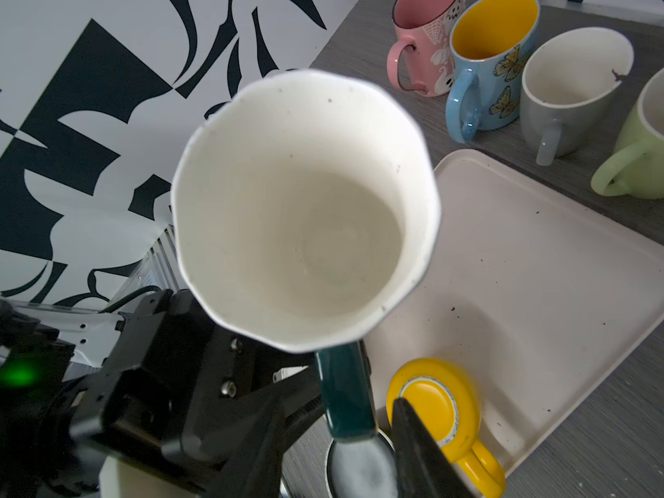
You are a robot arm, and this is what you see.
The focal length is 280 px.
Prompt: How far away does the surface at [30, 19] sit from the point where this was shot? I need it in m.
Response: 0.415 m

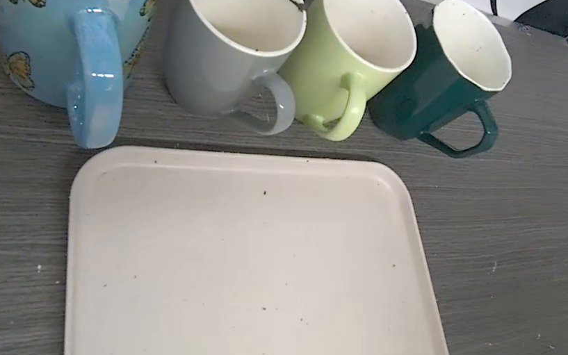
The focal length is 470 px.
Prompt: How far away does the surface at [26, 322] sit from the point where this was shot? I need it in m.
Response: 0.265 m

